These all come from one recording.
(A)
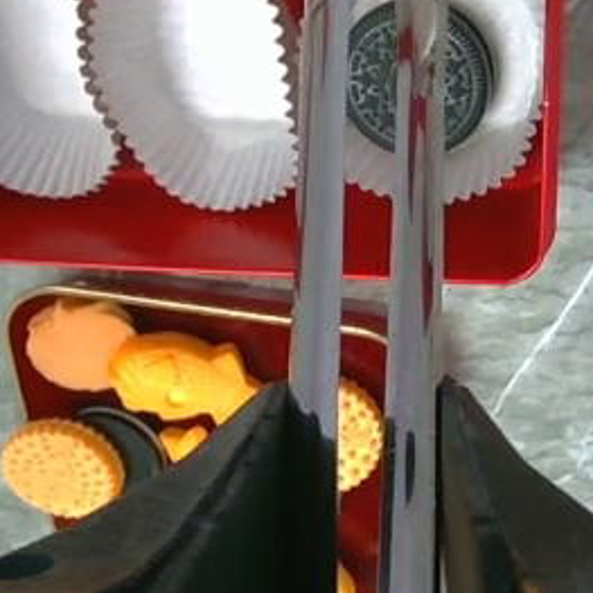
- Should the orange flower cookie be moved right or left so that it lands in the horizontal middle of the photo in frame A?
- right
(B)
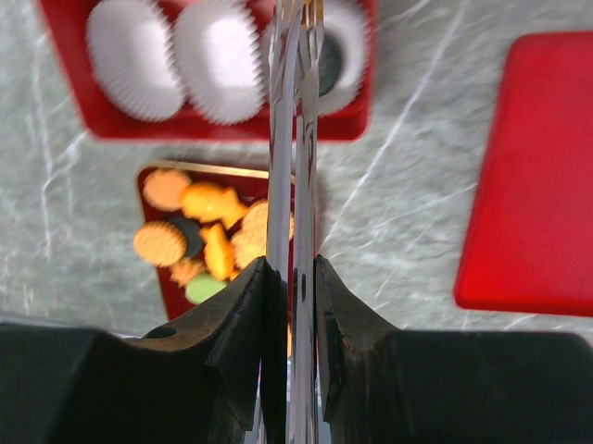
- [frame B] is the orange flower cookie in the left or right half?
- left
